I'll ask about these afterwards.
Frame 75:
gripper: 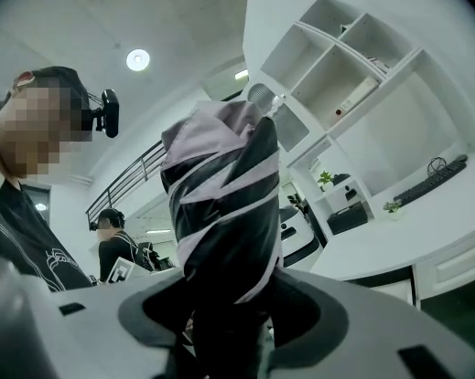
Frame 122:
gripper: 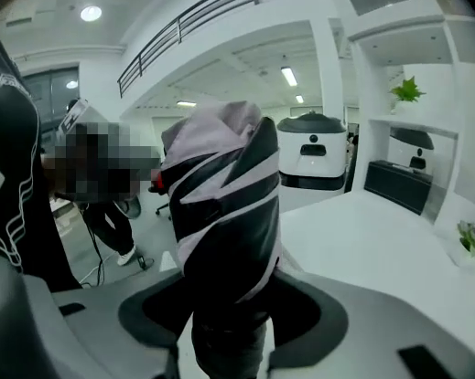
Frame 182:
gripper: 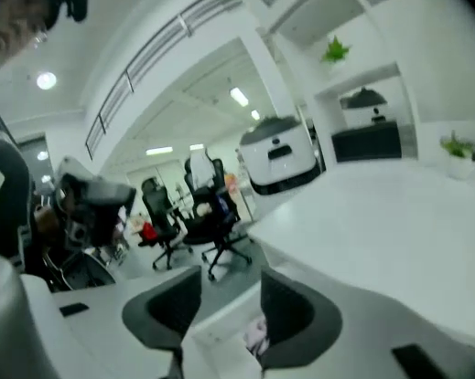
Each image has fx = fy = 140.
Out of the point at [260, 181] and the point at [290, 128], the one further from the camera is the point at [260, 181].
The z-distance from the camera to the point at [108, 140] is 2372mm.
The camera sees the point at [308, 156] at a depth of 889mm.
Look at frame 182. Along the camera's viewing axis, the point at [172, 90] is 1899mm out.
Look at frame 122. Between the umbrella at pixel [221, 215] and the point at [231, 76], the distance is 3837mm.
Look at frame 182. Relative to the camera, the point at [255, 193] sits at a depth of 1096mm.
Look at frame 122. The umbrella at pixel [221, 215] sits 76mm from the camera.
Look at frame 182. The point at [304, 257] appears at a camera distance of 163mm.
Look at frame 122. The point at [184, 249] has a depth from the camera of 76mm.
